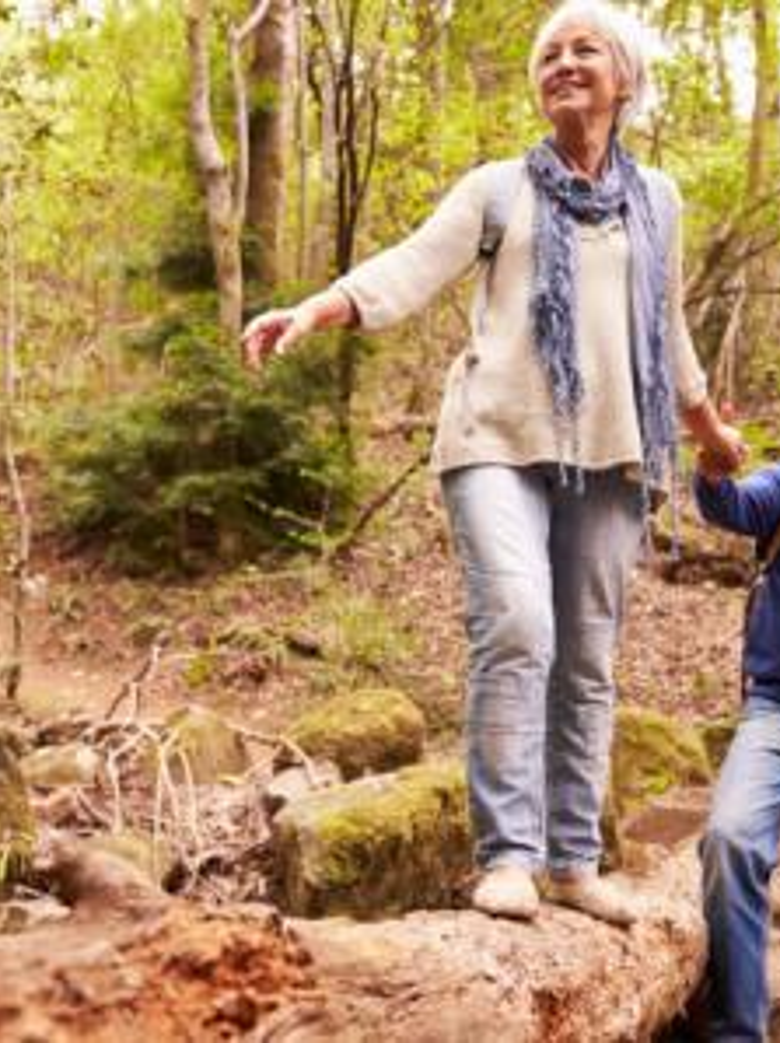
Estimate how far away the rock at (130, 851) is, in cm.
453.9
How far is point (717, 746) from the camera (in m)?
7.777
